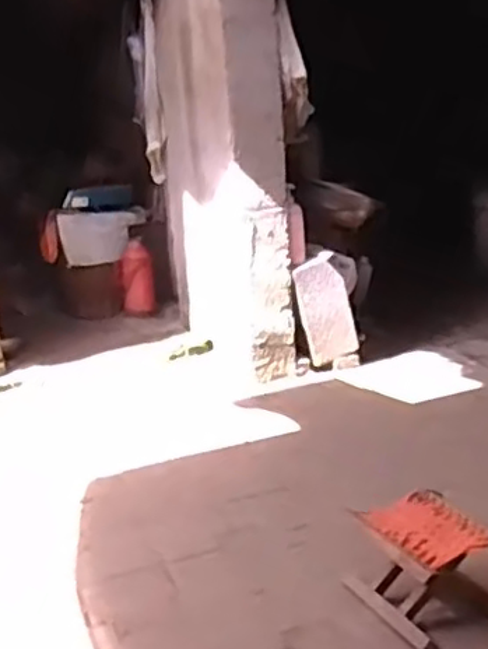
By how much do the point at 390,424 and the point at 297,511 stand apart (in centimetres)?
70.3

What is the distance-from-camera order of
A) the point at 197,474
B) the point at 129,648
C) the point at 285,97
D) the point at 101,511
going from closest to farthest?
the point at 129,648 → the point at 101,511 → the point at 197,474 → the point at 285,97

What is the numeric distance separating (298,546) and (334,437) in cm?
70.1

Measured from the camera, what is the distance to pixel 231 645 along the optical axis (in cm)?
159.8

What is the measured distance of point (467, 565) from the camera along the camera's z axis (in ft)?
5.279

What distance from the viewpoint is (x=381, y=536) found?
1576 millimetres

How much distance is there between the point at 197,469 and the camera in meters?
2.441

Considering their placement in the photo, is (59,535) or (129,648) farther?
(59,535)

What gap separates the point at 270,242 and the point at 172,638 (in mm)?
1669

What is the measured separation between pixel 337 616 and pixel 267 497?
58.2 centimetres

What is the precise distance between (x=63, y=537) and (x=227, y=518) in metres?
0.466

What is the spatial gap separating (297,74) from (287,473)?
1.395 metres

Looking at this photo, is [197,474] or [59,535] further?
[197,474]

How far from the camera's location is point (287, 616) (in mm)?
1676

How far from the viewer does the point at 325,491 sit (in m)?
2.210

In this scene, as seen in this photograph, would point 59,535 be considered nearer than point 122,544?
No

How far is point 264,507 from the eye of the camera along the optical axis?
216.0cm

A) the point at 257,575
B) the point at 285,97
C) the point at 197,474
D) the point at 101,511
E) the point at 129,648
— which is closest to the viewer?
the point at 129,648

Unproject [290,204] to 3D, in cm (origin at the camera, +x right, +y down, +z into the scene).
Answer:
(16.5, -42.7, 295.6)

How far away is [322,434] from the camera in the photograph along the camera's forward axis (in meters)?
2.658

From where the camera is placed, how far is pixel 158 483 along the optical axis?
2335mm

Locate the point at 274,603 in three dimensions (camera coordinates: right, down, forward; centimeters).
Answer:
(7.0, 62.4, 172.5)

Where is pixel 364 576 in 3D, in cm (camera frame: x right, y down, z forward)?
(27.1, 56.8, 174.8)
